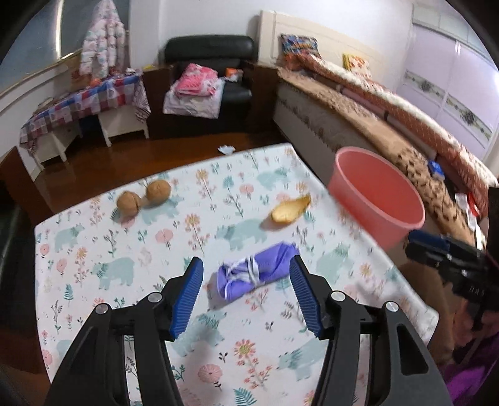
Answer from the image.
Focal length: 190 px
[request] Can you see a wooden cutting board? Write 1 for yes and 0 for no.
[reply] 0
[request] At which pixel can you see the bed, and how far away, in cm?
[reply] 390,121, 65.2 centimeters
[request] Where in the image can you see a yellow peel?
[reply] 290,210
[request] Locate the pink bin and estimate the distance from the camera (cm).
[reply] 379,201, 40.2 centimeters
